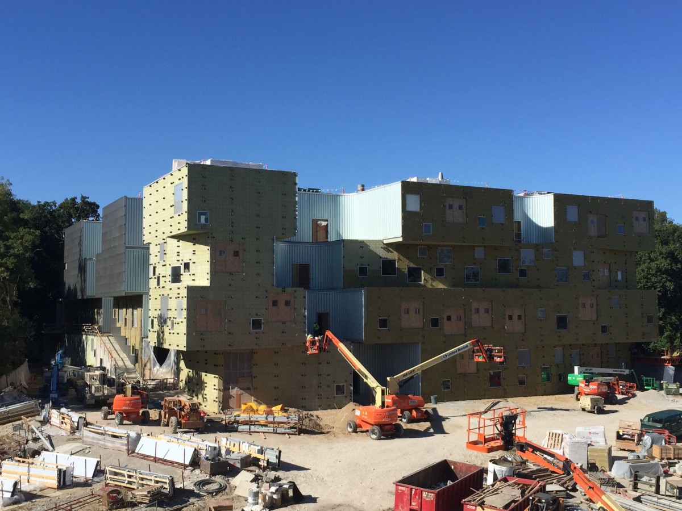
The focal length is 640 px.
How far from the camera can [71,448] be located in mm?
29734

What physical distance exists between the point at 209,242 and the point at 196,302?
3656 millimetres

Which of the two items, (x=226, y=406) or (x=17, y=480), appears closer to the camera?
(x=17, y=480)

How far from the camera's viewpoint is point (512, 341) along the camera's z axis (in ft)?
160

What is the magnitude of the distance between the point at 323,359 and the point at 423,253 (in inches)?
464

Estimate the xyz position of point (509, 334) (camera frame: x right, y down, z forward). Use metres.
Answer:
(12.73, 5.99, 48.59)

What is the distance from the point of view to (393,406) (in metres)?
35.2

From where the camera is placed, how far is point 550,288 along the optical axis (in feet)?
168

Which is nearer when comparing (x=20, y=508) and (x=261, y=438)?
(x=20, y=508)

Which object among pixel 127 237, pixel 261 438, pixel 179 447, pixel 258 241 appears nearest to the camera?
pixel 179 447

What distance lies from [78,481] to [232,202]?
18.2m

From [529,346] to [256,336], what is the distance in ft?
72.8

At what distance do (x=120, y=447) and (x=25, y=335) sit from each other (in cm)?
2484

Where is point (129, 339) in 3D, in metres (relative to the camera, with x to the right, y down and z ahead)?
(-17.61, 7.02, 53.50)

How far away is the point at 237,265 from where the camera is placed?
127 ft

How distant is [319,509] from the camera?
2383 centimetres

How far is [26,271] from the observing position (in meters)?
50.8

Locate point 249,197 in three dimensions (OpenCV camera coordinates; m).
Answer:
(-5.55, -3.51, 39.12)

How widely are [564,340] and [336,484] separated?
30118 mm

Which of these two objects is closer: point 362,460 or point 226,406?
point 362,460

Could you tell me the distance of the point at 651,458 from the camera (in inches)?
1209

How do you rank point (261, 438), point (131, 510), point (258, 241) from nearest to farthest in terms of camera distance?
point (131, 510) → point (261, 438) → point (258, 241)

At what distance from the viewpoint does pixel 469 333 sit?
47.2 m
